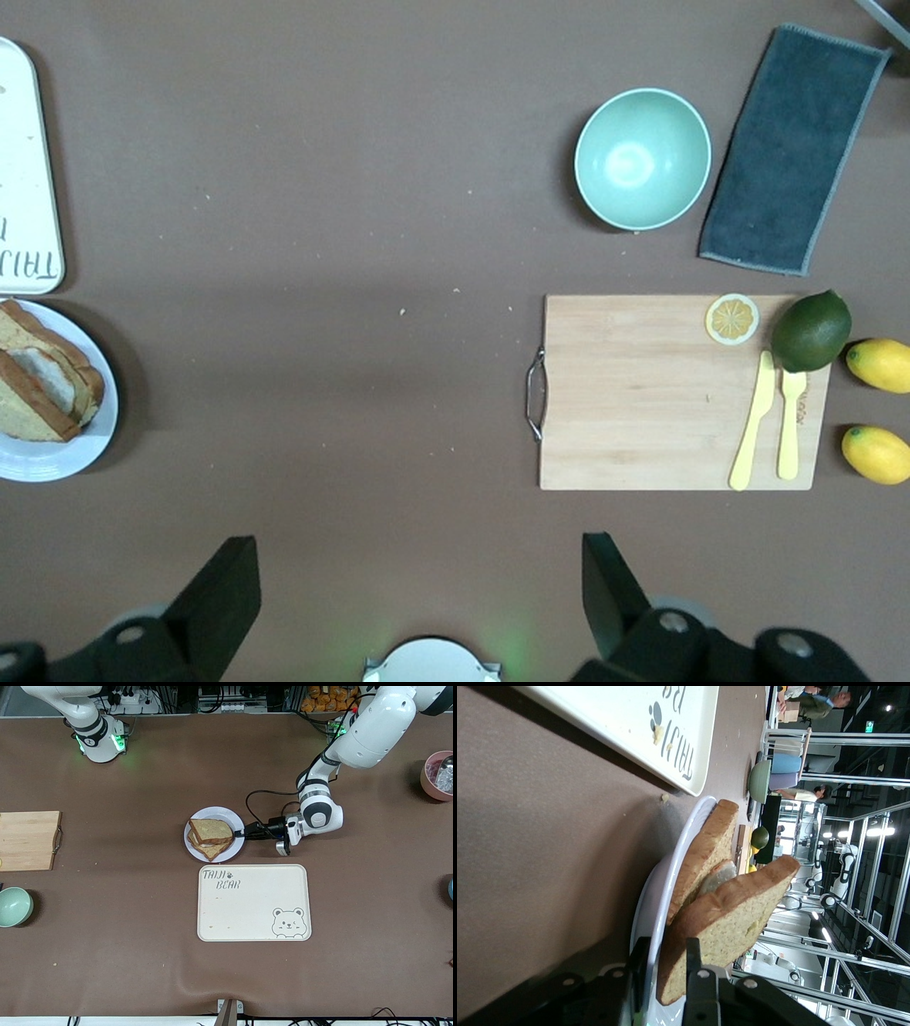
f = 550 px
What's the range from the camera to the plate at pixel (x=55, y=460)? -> 64.9 centimeters
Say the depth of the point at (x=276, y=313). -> 63.1 centimeters
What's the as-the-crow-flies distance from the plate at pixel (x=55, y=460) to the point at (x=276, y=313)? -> 32.2 centimeters
